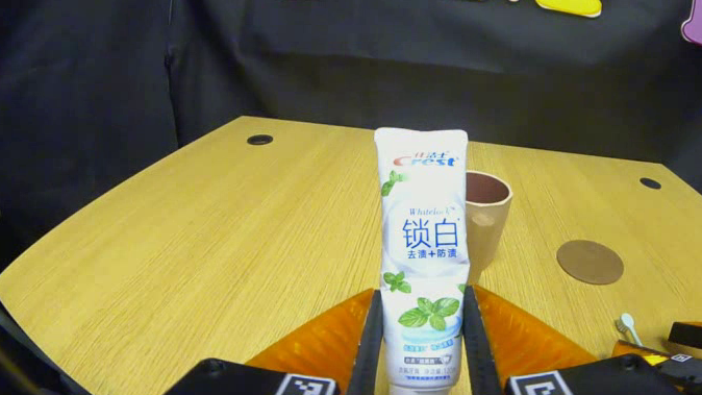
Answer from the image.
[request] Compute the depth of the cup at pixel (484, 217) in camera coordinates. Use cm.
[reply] Somewhere near 28.5 cm.
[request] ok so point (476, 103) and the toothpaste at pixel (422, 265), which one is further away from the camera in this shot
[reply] Point (476, 103), by depth.
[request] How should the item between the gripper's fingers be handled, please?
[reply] Please hold it with gentle, even pressure, so that its soft tube isn't squeezed too hard.
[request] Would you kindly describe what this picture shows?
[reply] A gripper with black and orange fingers holds a white Crest toothpaste tube upright over a light wooden table, with a brown cup and a round brown disc behind it and a dark cloth in the background.
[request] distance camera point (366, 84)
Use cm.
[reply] Maybe 63.7 cm.
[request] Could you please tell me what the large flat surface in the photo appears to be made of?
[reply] Light-coloured wood or wood laminate
